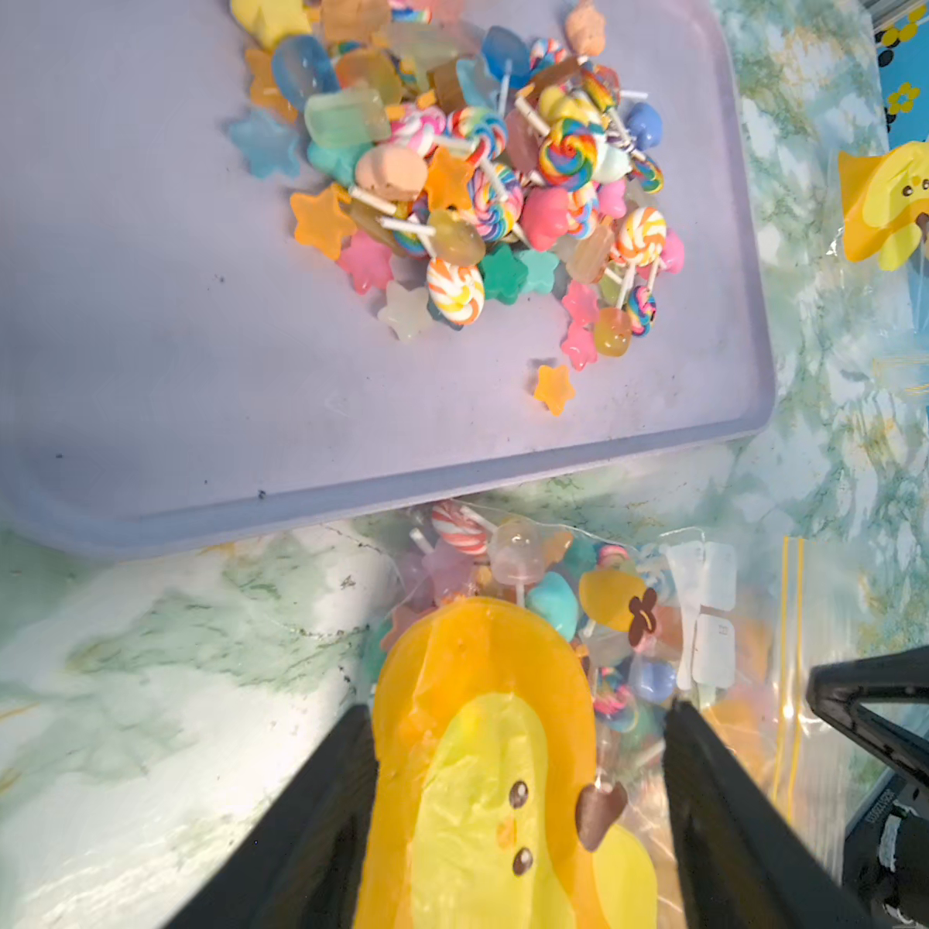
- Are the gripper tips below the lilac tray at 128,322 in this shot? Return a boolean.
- True.
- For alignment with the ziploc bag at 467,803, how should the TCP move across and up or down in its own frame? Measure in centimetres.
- In gripper coordinates, pointing the fingers straight at the ziploc bag at 467,803 calls for a shift of 1.4cm to the left and 8.9cm down.
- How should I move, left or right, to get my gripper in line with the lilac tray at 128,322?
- Confirmed: left.
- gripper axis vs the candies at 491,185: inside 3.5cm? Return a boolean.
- false
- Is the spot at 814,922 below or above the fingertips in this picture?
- In the picture, the spot at 814,922 is below the fingertips.
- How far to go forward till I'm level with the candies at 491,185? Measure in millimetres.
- Roughly 163mm.
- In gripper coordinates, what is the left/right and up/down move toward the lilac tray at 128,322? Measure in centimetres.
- It's 11.1cm to the left and 4.8cm up in the gripper's frame.
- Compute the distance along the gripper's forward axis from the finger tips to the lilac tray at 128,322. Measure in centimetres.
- About 8.6cm, forward only.
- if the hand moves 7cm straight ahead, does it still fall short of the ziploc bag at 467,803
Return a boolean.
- false
